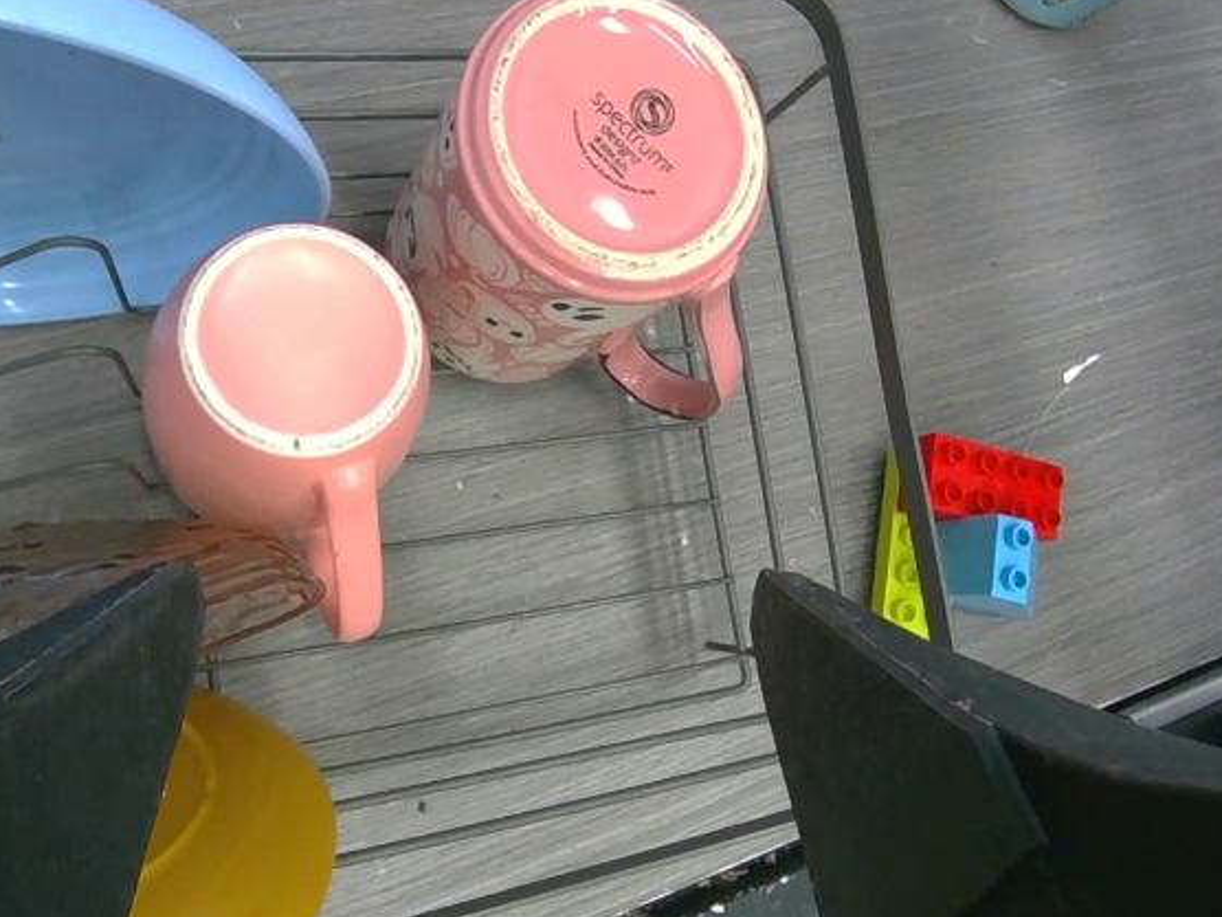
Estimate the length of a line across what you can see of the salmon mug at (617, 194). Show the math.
Physical span ~ 9.1 cm
Opposite edges: (422, 157), (757, 221)
Apparent span = sqrt((757 - 422)**2 + (221 - 157)**2) = 341 px
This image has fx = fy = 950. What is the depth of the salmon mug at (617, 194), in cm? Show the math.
Depth = focal length * physical span / apparent span = 950 * 9.1 / 341 = 25.4 cm
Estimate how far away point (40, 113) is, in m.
0.23
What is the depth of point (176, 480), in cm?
25.5
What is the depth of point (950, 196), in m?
0.44
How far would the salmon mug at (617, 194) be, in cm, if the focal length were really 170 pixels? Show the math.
Depth = focal length * physical span / apparent span = 170 * 9.1 / 341 = 4.5 cm
